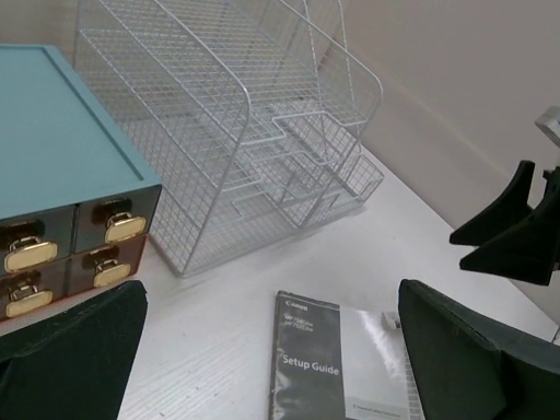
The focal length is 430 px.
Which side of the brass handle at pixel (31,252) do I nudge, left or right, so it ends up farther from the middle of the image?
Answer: right
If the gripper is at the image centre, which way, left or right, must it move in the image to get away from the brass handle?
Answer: right
